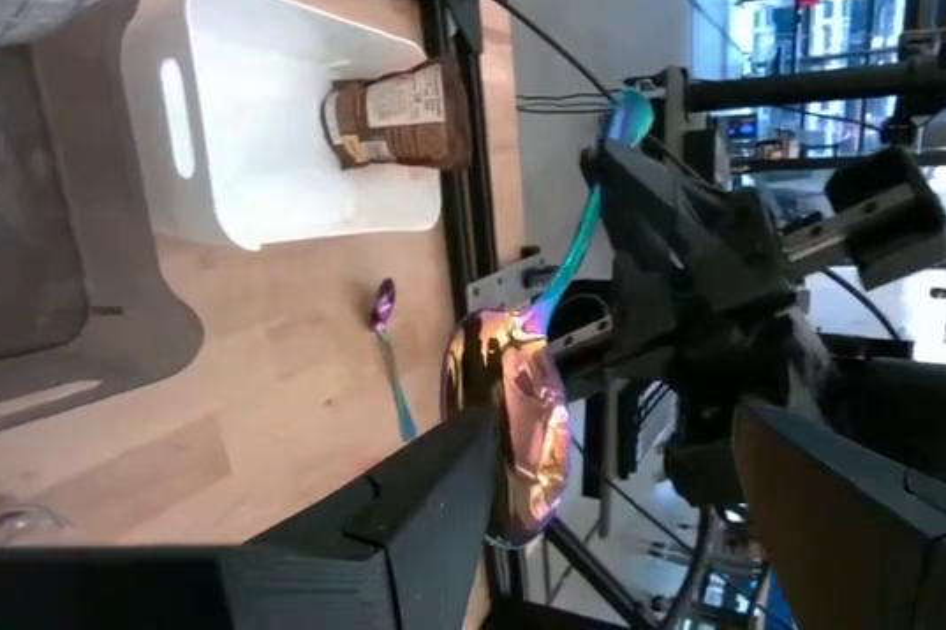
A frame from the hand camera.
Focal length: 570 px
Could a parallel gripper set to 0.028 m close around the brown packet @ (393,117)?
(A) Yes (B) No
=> (B) No
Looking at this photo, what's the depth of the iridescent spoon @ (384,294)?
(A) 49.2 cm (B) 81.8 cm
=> (A) 49.2 cm
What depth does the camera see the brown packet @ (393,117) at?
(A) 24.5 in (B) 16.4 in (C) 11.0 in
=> (B) 16.4 in
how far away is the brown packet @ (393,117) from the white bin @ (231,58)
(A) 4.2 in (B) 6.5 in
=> (A) 4.2 in
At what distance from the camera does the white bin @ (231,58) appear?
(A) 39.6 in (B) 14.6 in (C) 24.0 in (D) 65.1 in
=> (B) 14.6 in
